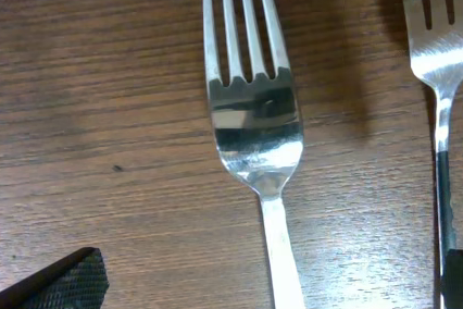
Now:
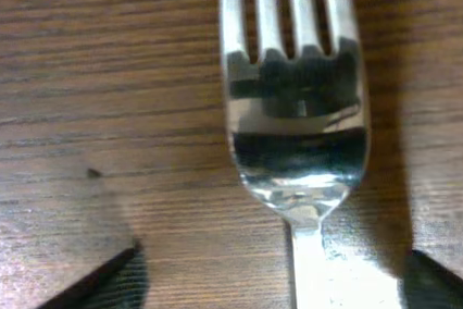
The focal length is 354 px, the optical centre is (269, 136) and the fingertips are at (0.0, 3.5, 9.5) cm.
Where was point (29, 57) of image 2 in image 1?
[75, 88]
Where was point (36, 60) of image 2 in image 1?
[79, 90]
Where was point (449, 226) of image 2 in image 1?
[376, 196]
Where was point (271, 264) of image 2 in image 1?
[249, 232]
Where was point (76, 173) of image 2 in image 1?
[105, 169]
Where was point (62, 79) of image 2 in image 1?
[97, 102]
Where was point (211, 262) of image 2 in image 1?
[204, 233]
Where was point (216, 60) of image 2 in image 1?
[203, 85]
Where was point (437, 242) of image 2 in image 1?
[369, 208]
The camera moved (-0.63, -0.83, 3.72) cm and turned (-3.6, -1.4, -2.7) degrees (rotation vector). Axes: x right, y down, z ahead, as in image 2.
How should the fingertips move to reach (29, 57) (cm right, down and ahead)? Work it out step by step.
Match in image 1: (75, 88)
Lens distortion: small
Without the rotation = (75, 88) rotated by (3.6, 1.4, 2.7) degrees = (87, 57)
Parallax in x = 87 - 29 = 58 px
Pixels from centre = 87 - 269 = -182 px
Depth = (focal length · move right - pixels from centre · move ahead) / parallax = (354 · (-0.63) - (-182) · 3.72) / 58 = (-223.02 - (-677.04)) / 58 = 454.02 / 58 = 7.8 cm
Right of the camera = (x - centre x) · depth / focal length = (29 - 269) · 7.8 / 354 = -5.3 cm
Down from the camera = (y - centre y) · depth / focal length = (57 - 136) · 7.8 / 354 = -1.7 cm
Offset = (right, down, depth) - fingertips = (-5.3, -1.7, 7.8) - (0.0, 3.5, 9.5) = (-5.3, -5.2, -1.7) cm
If I closed now, would that point be between the fingertips? no
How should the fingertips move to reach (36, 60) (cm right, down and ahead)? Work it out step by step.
Match in image 1: (79, 90)
Lens distortion: small
Without the rotation = (79, 90) rotated by (3.6, 1.4, 2.7) degrees = (91, 59)
Parallax in x = 91 - 36 = 55 px
Pixels from centre = 91 - 269 = -178 px
Depth = (focal length · move right - pixels from centre · move ahead) / parallax = (354 · (-0.63) - (-178) · 3.72) / 55 = (-223.02 - (-662.16)) / 55 = 439.14 / 55 = 8.0 cm
Right of the camera = (x - centre x) · depth / focal length = (36 - 269) · 8.0 / 354 = -5.3 cm
Down from the camera = (y - centre y) · depth / focal length = (60 - 136) · 8.0 / 354 = -1.7 cm
Offset = (right, down, depth) - fingertips = (-5.3, -1.7, 8.0) - (0.0, 3.5, 9.5) = (-5.3, -5.2, -1.5) cm
If I closed now, would that point be between the fingertips? no
